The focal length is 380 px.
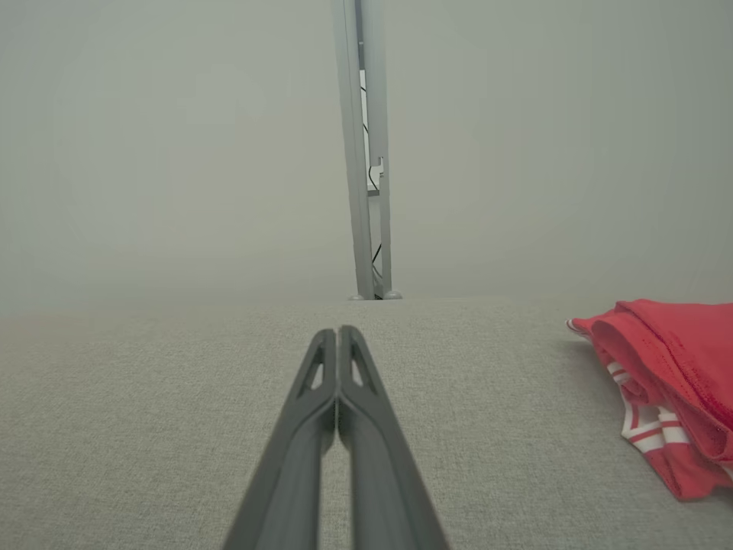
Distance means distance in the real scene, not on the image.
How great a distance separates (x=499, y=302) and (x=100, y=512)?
0.41 meters

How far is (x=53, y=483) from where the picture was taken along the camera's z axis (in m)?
0.22

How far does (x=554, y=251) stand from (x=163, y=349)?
0.67 meters

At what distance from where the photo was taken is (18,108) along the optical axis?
0.64 metres

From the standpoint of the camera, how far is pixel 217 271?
2.478 ft

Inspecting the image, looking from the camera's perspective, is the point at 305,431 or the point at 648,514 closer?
the point at 305,431

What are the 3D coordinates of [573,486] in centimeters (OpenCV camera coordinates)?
(11.9, 12.1, 21.5)

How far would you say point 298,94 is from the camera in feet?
2.13

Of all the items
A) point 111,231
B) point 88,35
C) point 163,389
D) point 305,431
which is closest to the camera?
point 305,431

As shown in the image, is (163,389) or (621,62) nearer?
(163,389)

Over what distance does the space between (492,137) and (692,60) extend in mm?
301

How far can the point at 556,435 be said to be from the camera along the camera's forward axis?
0.814ft

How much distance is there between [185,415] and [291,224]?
1.630ft

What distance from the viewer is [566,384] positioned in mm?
295

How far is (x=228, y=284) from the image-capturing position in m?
0.77

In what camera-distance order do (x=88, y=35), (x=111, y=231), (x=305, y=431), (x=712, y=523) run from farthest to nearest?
1. (x=111, y=231)
2. (x=88, y=35)
3. (x=712, y=523)
4. (x=305, y=431)

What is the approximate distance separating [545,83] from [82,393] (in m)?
0.74

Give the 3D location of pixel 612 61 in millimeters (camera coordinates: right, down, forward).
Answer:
(372, -323, 615)

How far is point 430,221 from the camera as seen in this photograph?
0.72 metres

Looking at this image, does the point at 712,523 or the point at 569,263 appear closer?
the point at 712,523

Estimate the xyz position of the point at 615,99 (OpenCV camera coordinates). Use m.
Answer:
(0.387, -0.273, 0.633)

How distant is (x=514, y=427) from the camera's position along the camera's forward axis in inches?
9.99

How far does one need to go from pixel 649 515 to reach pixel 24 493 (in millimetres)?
376
